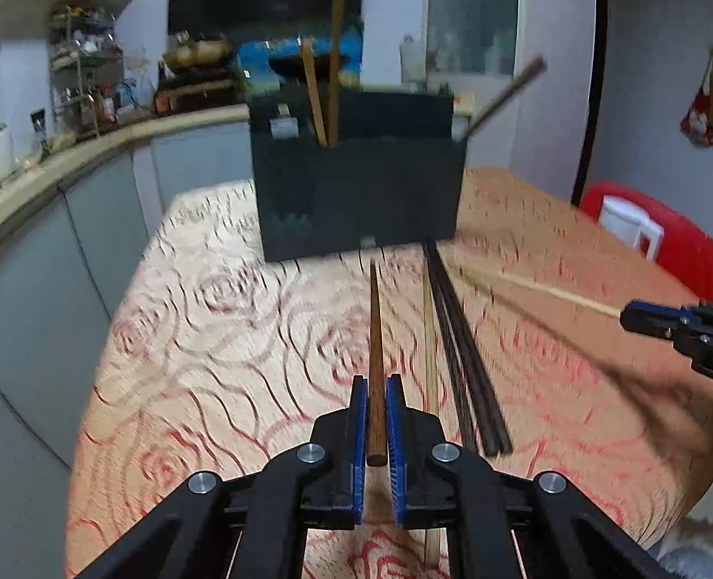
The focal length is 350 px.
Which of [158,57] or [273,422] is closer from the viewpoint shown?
[273,422]

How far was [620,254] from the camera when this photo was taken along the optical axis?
37.4 centimetres

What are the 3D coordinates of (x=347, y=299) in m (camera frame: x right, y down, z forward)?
(-0.007, 0.008, 0.286)

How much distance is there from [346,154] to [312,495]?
0.28 metres

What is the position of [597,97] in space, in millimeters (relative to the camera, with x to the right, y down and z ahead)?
(1569, -1300, 1605)

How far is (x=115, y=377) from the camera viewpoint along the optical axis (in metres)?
0.20

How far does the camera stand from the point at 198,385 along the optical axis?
8.15 inches

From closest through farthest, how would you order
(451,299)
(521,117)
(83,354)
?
(451,299) → (83,354) → (521,117)

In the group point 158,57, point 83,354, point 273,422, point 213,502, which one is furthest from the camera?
point 158,57

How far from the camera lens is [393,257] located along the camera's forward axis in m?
0.34

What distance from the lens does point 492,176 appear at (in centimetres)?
62.0

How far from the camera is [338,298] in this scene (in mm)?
286

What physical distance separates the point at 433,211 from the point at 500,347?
16.9 centimetres

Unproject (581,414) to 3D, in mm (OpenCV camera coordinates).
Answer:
(148, 82, 181)

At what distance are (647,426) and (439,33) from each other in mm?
1631

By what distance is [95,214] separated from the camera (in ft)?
2.32

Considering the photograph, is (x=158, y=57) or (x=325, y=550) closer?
(x=325, y=550)

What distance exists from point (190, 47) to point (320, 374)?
4.161 feet

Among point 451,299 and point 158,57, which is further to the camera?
point 158,57

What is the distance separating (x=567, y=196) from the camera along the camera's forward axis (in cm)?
104.4

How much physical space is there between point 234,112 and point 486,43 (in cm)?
87.7

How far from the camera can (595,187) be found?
31.19 inches

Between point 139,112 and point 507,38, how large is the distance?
53.21 inches
